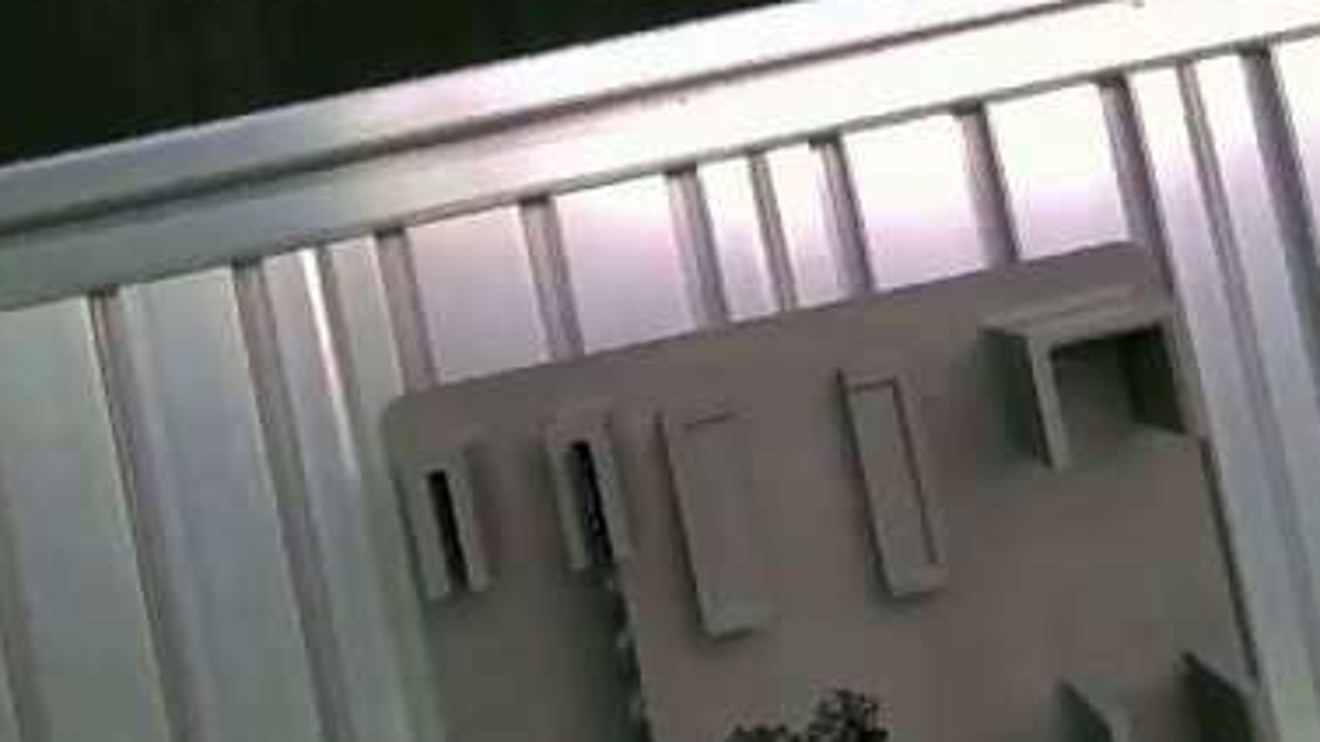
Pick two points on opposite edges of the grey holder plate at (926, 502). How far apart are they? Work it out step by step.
Physical span: about 20.7 cm
Edges: (453, 741), (1228, 581)
Apparent span = sqrt((1228 - 453)^2 + (741 - 581)^2) = 791 px
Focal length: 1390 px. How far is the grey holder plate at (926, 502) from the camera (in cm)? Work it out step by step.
Distance = focal length * physical span / apparent span = 1390 * 20.7 / 791 = 36.4 cm
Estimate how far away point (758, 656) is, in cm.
35.9
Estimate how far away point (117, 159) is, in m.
0.371
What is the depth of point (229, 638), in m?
0.366
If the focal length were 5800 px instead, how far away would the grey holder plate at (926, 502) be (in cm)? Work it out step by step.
Distance = focal length * physical span / apparent span = 5800 * 20.7 / 791 = 151.8 cm
